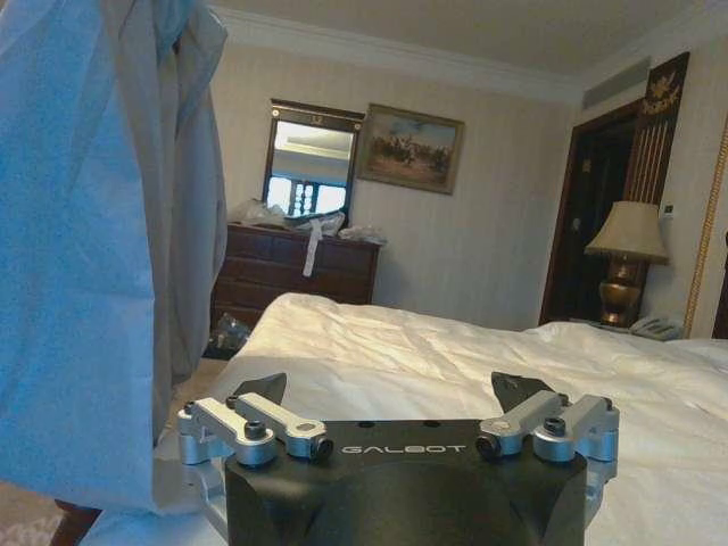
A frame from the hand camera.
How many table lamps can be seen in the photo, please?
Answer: One lamp.
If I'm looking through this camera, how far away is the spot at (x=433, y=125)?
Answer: 3.75 meters.
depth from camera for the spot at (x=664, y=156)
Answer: Around 2.73 meters.
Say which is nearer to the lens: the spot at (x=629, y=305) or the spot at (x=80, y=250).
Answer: The spot at (x=80, y=250) is closest.
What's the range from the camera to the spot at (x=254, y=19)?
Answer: Looks like 3.50 meters.
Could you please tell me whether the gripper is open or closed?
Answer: It is open.
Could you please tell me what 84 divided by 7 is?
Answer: It is 12.
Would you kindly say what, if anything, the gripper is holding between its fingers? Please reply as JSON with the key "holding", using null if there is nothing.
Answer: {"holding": null}
